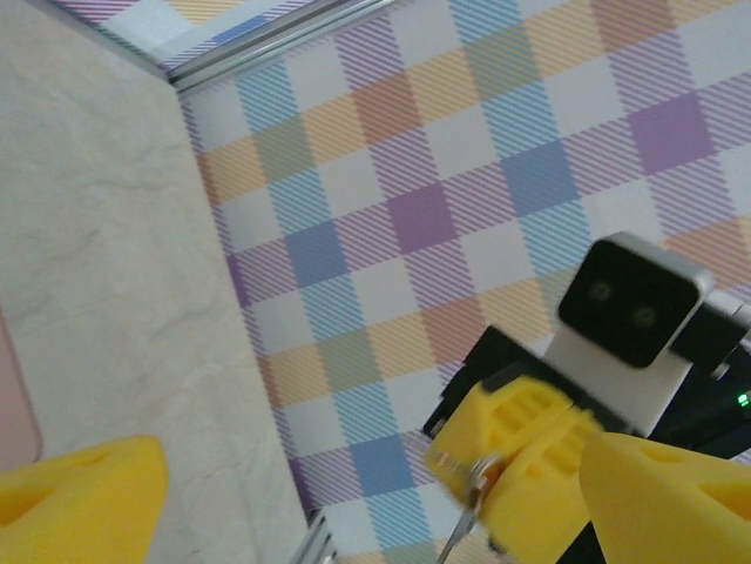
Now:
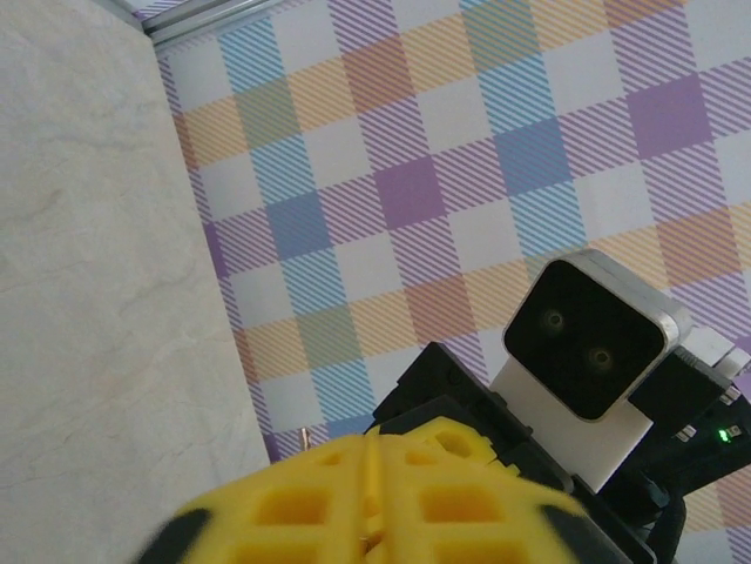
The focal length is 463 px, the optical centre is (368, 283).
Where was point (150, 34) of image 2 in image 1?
[174, 83]
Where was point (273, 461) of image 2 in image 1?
[299, 485]
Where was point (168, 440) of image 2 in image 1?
[197, 463]
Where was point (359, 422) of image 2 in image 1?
[381, 444]
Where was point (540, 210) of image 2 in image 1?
[549, 229]
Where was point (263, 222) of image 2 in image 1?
[282, 252]
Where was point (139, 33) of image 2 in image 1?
[163, 83]
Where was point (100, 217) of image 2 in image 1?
[131, 254]
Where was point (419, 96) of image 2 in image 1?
[426, 127]
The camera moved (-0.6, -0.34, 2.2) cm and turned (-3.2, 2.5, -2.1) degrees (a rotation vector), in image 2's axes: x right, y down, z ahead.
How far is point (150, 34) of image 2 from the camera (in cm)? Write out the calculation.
Same point in image 1: (174, 83)
Lens distortion: small
Corrected for the turn = (174, 83) rotated by (3.2, -2.5, 2.1) degrees = (152, 39)
Parallax in y = 39 - 34 = 5 px, too small to triangulate
Depth by eye ~ 68.3 cm
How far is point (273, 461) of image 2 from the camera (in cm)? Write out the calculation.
Same point in image 1: (299, 485)
Lens distortion: small
Corrected for the turn = (299, 485) rotated by (3.2, -2.5, 2.1) degrees = (273, 453)
Parallax in y = 453 - 461 = -8 px, too small to triangulate
Depth by eye ~ 75.0 cm
